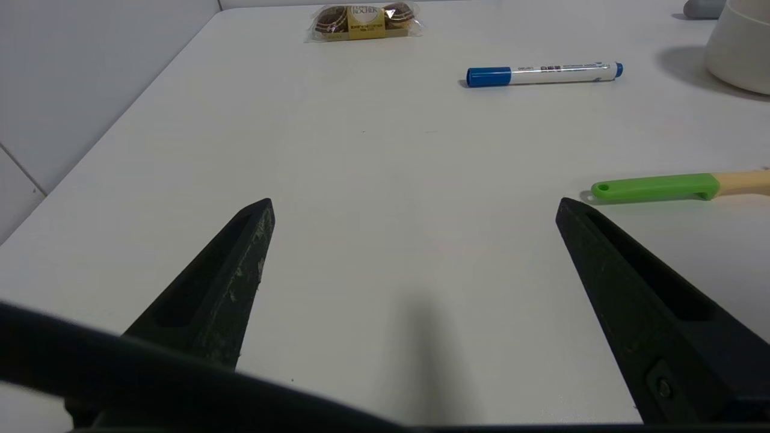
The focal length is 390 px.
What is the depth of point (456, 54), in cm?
41.3
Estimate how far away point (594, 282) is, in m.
0.098
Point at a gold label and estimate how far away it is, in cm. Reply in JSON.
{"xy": [370, 29], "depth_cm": 44.5}
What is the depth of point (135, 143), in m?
0.318
